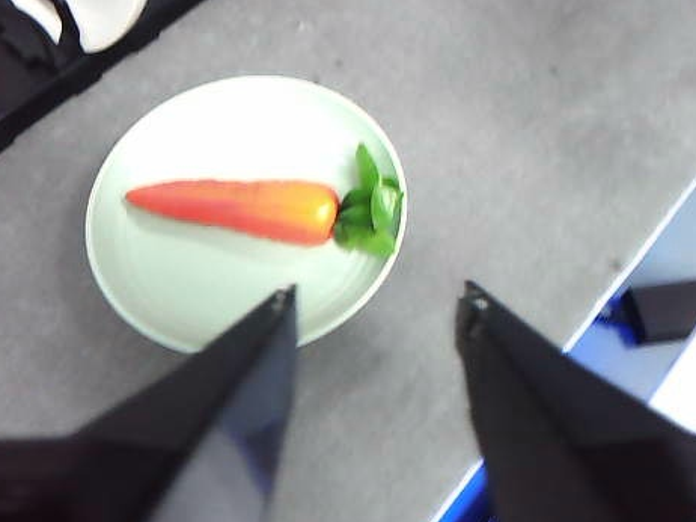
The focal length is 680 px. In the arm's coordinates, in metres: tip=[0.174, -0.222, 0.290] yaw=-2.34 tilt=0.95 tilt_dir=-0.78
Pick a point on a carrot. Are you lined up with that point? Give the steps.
Carrot: at (296, 211)
Spot straight below the gripper: (375, 512)
Error right in the image ≈ -0.049 m
Error up in the image ≈ 0.161 m
Image right, in the arm's axes = (cos(yaw), sin(yaw)) = (cos(-2.34), sin(-2.34)) = (-0.696, -0.718)
Image up, in the arm's axes = (-sin(yaw), cos(yaw)) = (0.718, -0.696)
Move = error right × image right + error up × image up = -0.049 × (-0.696, -0.718) + 0.161 × (0.718, -0.696) = (0.150, -0.077) m
New position = tip + move = (0.174, -0.222) + (0.150, -0.077) = (0.324, -0.299) m
Distance to move = √(0.150² + (-0.077)²) = 0.169 m
Lined up (within 0.02 m)? 0.169 ≥ 0.02, so no
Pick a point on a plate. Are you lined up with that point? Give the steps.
Plate: at (181, 279)
Spot straight below the gripper: (375, 512)
Error right in the image ≈ -0.119 m
Error up in the image ≈ 0.127 m
Image right, in the arm's axes = (cos(yaw), sin(yaw)) = (cos(-2.34), sin(-2.34)) = (-0.696, -0.718)
Image up, in the arm's axes = (-sin(yaw), cos(yaw)) = (0.718, -0.696)
Move = error right × image right + error up × image up = -0.119 × (-0.696, -0.718) + 0.127 × (0.718, -0.696) = (0.174, -0.003) m
New position = tip + move = (0.174, -0.222) + (0.174, -0.003) = (0.348, -0.225) m
Distance to move = √(0.174² + (-0.003)²) = 0.174 m
Lined up (within 0.02 m)? 0.174 ≥ 0.02, so no
